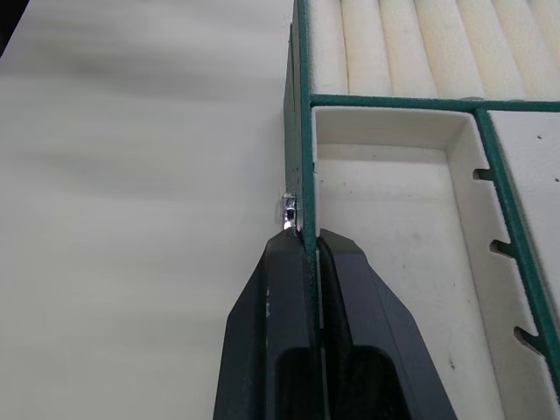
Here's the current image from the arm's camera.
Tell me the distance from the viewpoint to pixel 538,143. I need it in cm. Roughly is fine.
12 centimeters
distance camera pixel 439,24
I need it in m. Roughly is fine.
0.15 meters
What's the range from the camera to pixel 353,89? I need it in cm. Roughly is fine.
13 centimeters
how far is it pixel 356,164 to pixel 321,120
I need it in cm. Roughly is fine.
2 centimeters
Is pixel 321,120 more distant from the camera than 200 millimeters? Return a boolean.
False
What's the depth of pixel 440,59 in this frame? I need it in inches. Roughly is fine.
5 inches
